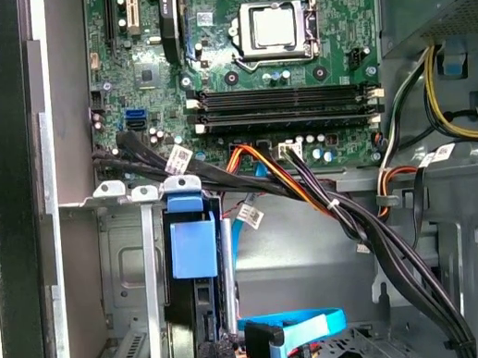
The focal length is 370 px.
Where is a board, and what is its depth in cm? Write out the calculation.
Pixel: (135, 79)
Opposite edges: (91, 78), (377, 78)
Apparent size = 377 − 91 = 286 px
True size ≈ 24.3 cm
Distance from the camera = focal length × true size ÷ apparent size = 370 × 24.3 ÷ 286 = 31.4 cm
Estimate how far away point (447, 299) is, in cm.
20.7
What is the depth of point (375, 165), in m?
0.316
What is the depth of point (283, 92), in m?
0.303
